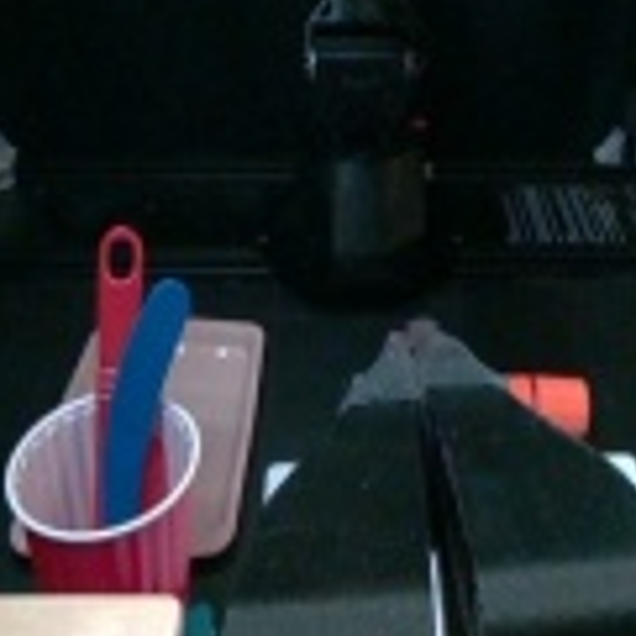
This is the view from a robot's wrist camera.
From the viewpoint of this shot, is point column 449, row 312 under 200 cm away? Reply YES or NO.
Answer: YES.
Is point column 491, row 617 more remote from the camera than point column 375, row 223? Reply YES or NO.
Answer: NO.
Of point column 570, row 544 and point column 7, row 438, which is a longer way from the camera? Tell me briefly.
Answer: Point column 7, row 438.
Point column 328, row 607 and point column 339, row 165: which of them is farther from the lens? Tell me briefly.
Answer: Point column 339, row 165 is farther.
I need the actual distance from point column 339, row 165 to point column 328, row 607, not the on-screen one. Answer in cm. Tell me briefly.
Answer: Best guess: 58.7 cm.
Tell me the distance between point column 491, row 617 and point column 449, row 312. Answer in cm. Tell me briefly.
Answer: I'd say 59.4 cm.
